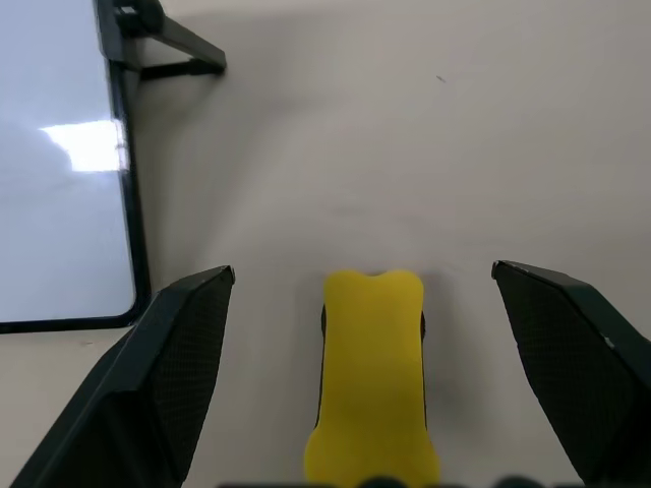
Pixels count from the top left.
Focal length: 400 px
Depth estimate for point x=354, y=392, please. 11.2 centimeters
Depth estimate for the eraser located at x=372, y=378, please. 11.3 centimeters
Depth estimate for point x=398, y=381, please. 11.2 centimeters
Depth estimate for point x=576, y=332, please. 7.0 centimeters
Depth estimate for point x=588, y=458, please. 6.8 centimeters
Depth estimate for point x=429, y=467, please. 10.3 centimeters
